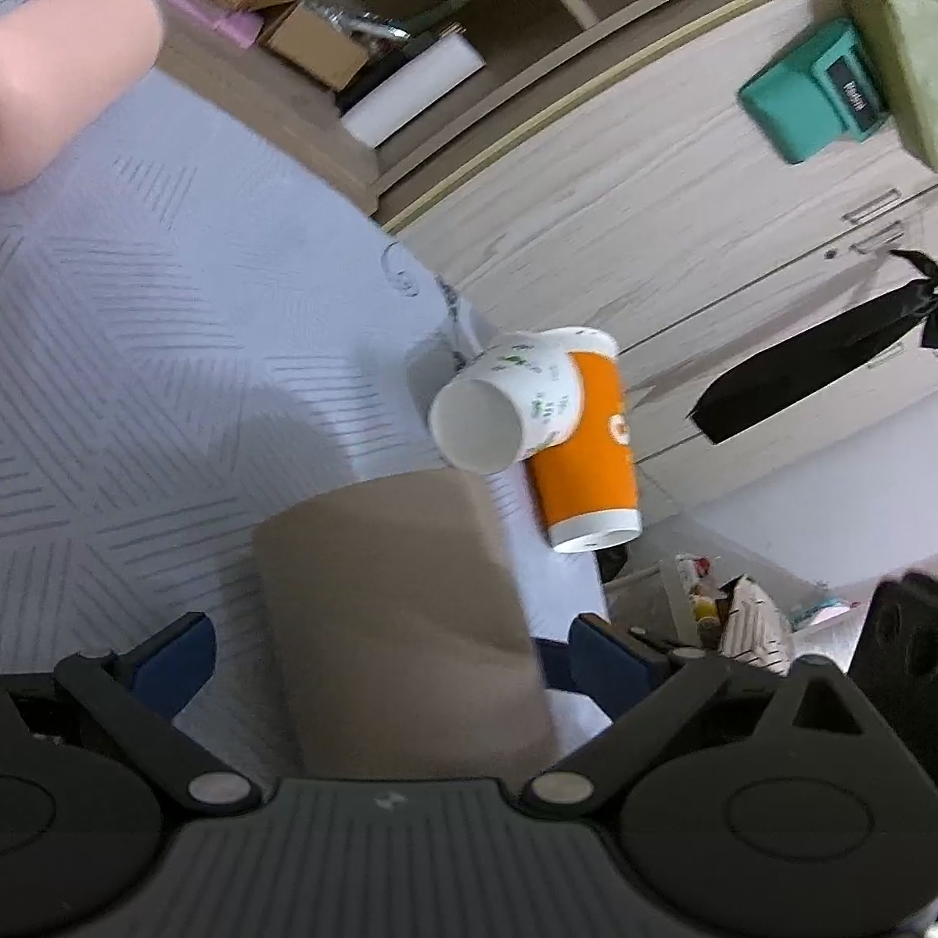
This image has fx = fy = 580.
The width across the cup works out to 6 cm.
